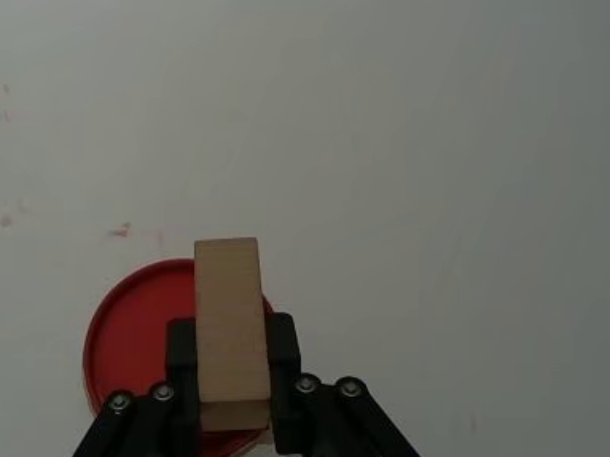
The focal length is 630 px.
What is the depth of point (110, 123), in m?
0.262
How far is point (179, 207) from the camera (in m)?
0.242
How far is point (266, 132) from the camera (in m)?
0.259
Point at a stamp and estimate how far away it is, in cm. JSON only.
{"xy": [230, 341], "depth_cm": 15.9}
